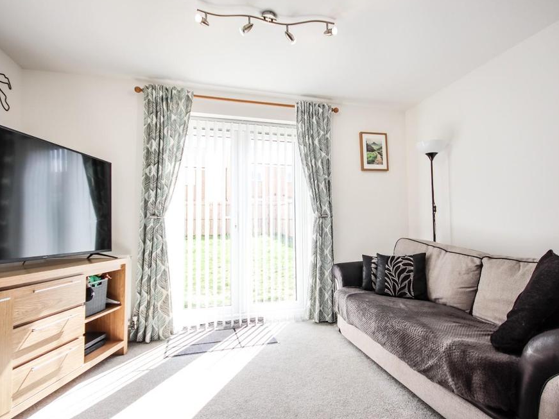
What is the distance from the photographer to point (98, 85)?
2.99 m

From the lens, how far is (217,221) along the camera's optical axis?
325 centimetres

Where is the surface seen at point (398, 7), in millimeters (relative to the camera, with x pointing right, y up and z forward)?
(795, 1346, 1947)

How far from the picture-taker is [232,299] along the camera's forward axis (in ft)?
10.7

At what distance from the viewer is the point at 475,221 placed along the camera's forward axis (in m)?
2.73

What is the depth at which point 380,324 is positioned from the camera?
1.98m

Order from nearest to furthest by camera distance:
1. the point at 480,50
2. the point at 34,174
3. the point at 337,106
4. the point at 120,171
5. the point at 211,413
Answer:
the point at 211,413
the point at 34,174
the point at 480,50
the point at 120,171
the point at 337,106

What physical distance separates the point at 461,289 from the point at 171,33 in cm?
291

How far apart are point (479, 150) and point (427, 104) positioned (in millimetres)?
963

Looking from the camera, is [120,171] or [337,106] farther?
[337,106]

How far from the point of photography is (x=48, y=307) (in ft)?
6.22

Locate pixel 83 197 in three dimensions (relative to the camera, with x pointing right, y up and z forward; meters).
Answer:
(-1.52, 0.10, 2.42)

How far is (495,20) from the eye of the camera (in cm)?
203

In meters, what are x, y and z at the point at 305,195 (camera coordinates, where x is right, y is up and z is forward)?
(0.31, 0.16, 3.46)

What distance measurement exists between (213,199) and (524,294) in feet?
8.88

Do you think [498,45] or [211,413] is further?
[498,45]

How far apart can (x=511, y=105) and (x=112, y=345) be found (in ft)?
12.5

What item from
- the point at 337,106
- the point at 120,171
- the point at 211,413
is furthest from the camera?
the point at 337,106

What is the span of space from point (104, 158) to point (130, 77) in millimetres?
836

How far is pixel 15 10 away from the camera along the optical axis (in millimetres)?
2099

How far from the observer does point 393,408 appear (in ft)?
5.52

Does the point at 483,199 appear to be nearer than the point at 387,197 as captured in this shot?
Yes

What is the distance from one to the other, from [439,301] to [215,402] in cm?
179
